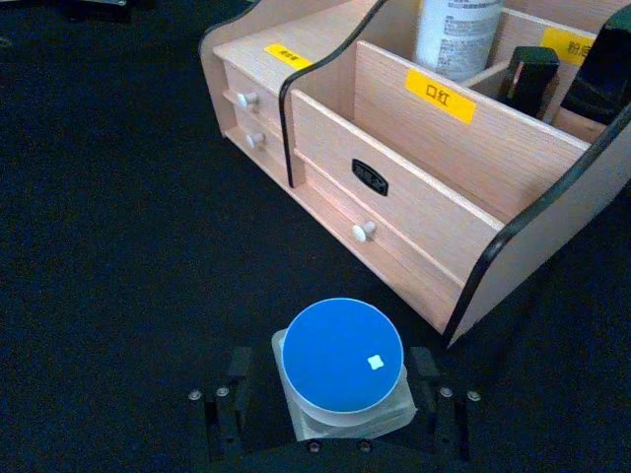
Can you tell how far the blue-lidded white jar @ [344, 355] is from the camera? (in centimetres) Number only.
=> 17.0
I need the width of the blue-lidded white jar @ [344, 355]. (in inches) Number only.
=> 2.0
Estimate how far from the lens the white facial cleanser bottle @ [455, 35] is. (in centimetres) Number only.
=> 21.8
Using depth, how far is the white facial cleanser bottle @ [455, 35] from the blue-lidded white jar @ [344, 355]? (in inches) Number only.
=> 7.3
